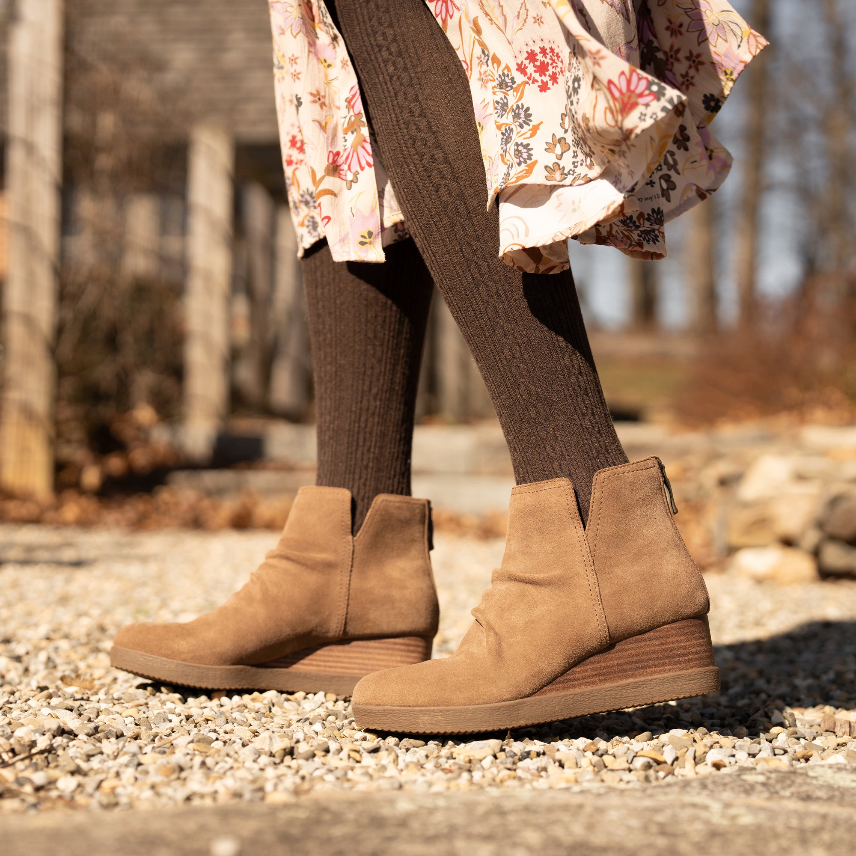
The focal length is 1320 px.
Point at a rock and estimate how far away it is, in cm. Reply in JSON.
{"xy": [775, 565], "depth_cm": 209.5}
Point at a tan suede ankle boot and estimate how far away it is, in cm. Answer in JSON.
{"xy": [566, 617], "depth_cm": 98.7}
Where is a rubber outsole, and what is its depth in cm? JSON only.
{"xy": [579, 687], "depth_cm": 98.8}
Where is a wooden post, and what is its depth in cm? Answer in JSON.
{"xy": [207, 288], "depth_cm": 317.5}
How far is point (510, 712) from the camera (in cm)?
97.6
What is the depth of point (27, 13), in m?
2.634
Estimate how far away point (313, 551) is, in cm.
110.8
